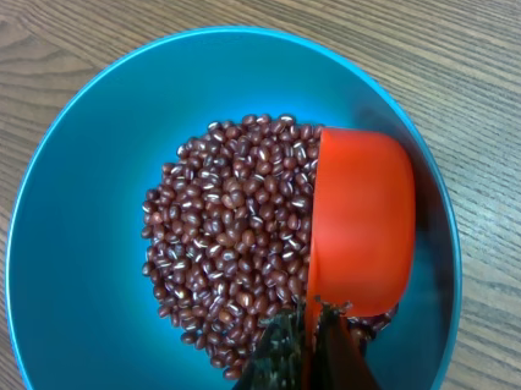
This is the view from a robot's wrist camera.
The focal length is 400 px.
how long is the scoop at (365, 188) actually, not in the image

5.7 cm

